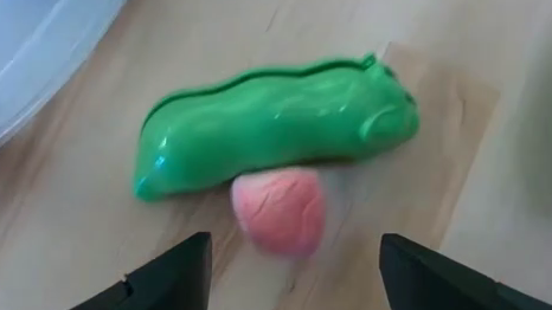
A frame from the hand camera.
nearer to lens (the green pea pod at pixel (271, 126) / the spot at pixel (136, 111)) = The green pea pod at pixel (271, 126).
farther one between the spot at pixel (409, 254) and the spot at pixel (204, 70) = The spot at pixel (204, 70).
dist the spot at pixel (204, 70) to the green pea pod at pixel (271, 126) = 4.8 centimeters.
further back: the spot at pixel (415, 43) or the spot at pixel (327, 81) = The spot at pixel (415, 43).
the spot at pixel (522, 7) camera depth = 17.4 centimeters.
range to the spot at pixel (244, 32) = 16.1 centimeters.
